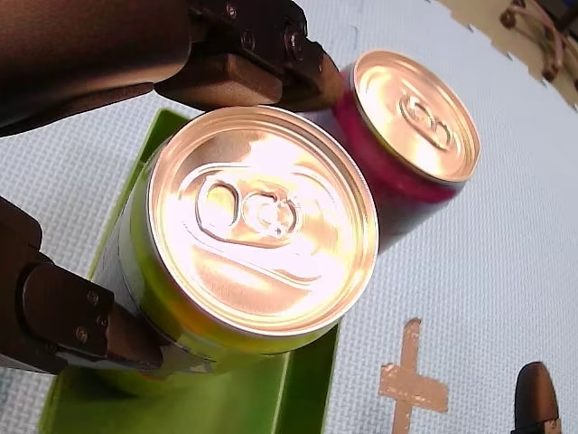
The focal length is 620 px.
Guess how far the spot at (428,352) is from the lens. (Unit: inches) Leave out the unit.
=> 13.3
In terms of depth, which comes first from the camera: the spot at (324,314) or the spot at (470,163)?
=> spot at (324,314)
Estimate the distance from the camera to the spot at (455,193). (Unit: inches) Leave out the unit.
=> 7.2
